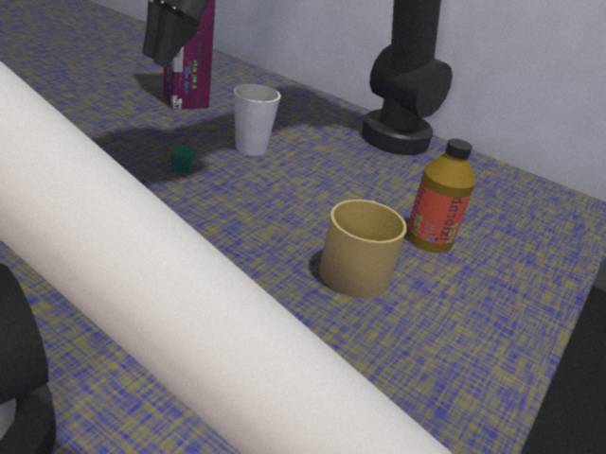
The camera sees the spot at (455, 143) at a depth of 69.1 cm.
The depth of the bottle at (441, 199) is 69.9 cm.
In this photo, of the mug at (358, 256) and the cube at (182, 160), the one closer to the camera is the mug.
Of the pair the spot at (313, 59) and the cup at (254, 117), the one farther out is the spot at (313, 59).
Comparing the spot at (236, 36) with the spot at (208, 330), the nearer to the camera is the spot at (208, 330).
